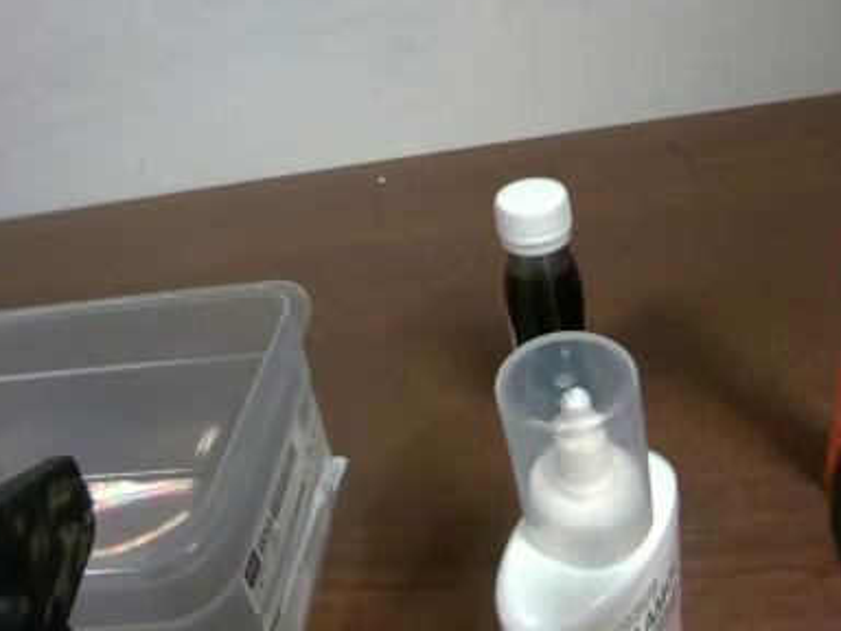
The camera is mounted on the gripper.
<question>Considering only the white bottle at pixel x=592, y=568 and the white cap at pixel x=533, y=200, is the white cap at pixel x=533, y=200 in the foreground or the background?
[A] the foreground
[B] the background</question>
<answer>B</answer>
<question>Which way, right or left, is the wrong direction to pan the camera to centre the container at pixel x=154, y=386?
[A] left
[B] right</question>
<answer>B</answer>
